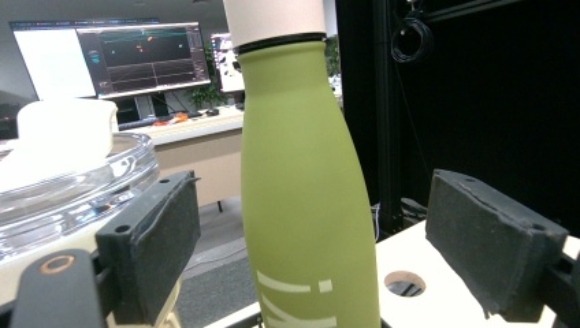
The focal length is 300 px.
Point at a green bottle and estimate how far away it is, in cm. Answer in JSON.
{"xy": [305, 198], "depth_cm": 12.6}
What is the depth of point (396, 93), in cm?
129.6
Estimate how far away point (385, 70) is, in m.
1.268
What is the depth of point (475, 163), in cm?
115.1
